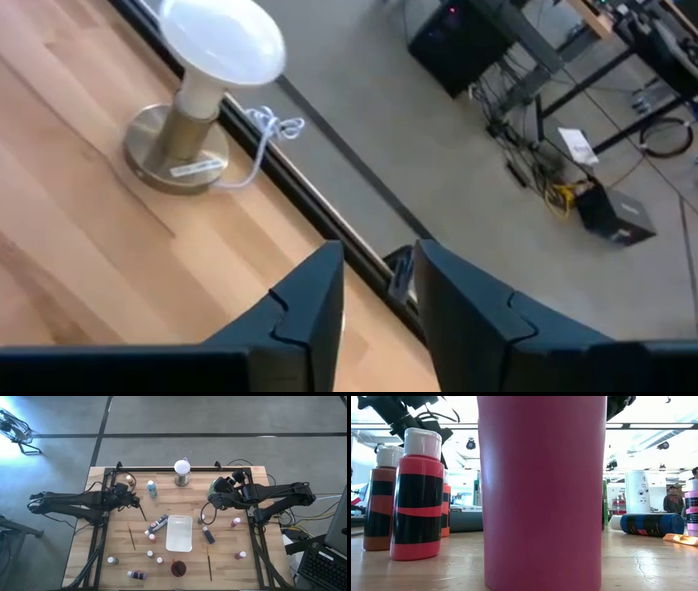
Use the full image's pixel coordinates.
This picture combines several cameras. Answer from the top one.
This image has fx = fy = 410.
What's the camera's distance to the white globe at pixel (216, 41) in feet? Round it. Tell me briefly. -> 1 foot or so.
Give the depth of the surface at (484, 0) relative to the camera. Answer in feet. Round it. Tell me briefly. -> Roughly 8 feet from the viewpoint.
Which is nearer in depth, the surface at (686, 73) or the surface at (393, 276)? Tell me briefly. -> The surface at (393, 276) is closer to the camera.
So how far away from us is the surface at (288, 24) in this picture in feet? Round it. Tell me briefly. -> Roughly 7 feet from the viewpoint.
